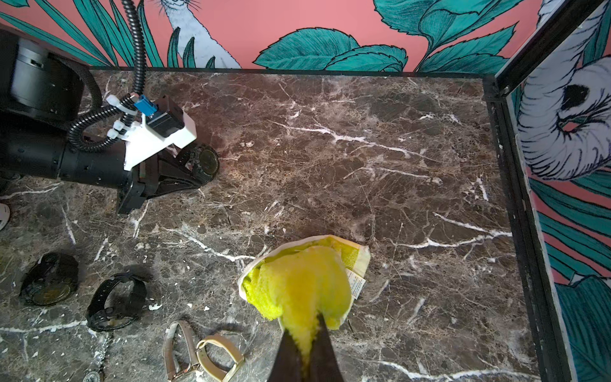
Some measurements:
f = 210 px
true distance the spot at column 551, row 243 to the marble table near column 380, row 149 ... 0.317 m
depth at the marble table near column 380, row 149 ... 0.398 m
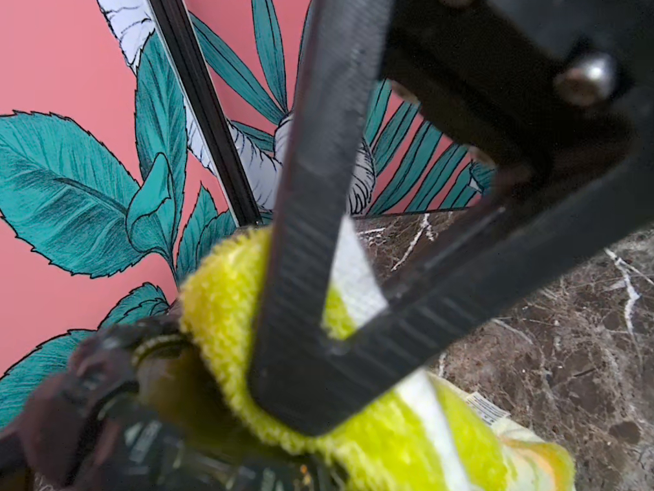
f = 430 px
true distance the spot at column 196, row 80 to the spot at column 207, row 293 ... 0.646 m
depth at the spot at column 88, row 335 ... 0.495 m
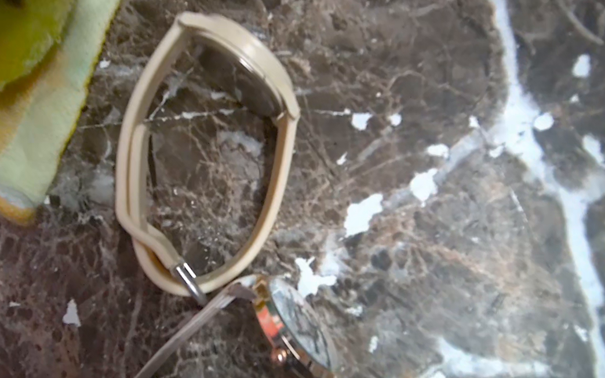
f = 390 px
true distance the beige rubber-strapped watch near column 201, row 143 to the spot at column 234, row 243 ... 0.034 m
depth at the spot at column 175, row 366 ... 0.115 m
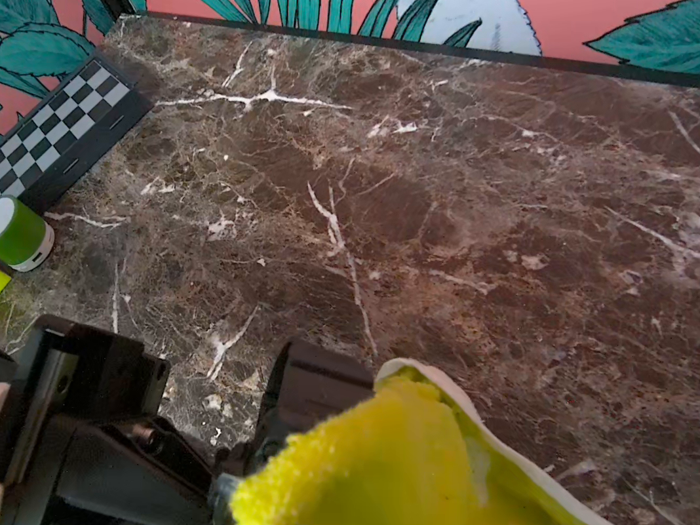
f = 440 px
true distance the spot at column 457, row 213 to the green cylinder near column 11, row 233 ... 0.431 m
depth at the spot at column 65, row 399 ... 0.131 m
